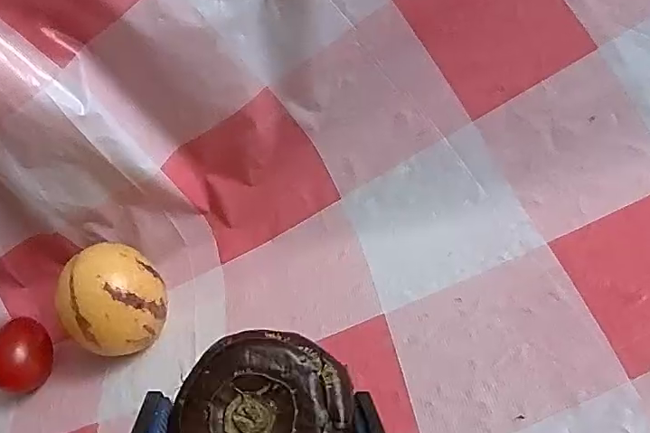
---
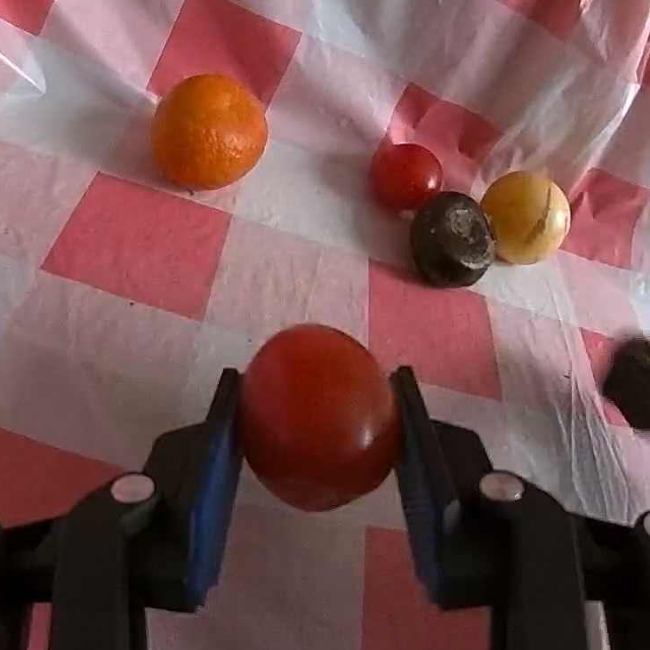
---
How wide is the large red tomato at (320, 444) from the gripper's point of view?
That'd be about 0.032 m.
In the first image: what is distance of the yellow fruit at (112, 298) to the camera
Approximately 0.194 m.
